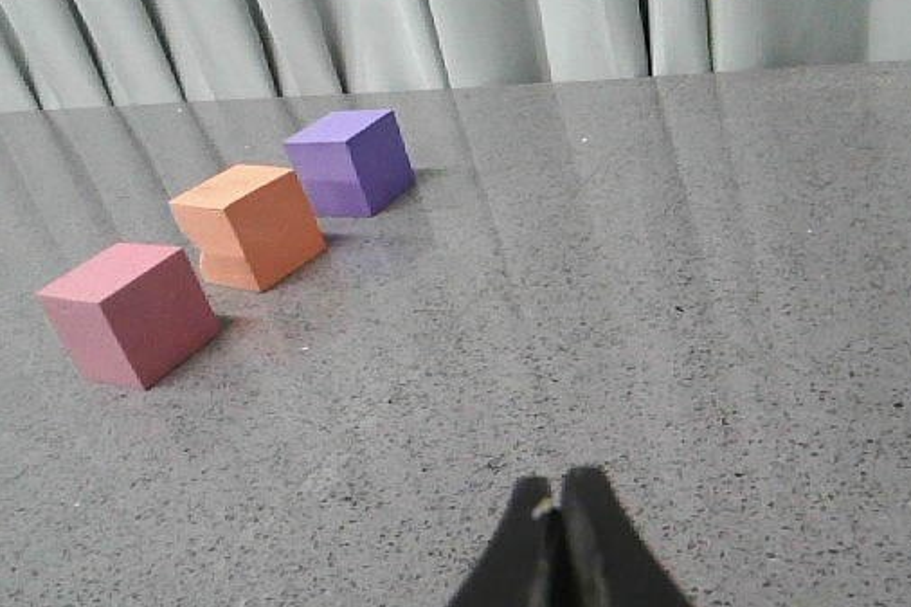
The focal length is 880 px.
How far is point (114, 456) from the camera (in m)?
0.451
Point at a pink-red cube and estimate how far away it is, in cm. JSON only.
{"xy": [132, 312], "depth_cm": 48.6}
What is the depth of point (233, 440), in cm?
44.1
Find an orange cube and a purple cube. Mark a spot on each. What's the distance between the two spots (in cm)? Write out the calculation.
Orange cube: at (251, 224), depth ≈ 56.0 cm
Purple cube: at (351, 163), depth ≈ 62.5 cm
Offset in the image plane ≈ 6.8 cm
Depth offset = 62.5 − 56.0 = 6.5 cm
Straight-line distance = √(offset in the image plane² + depth offset²) = √(6.8² + 6.5²) = 9.4 cm
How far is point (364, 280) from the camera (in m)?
0.559
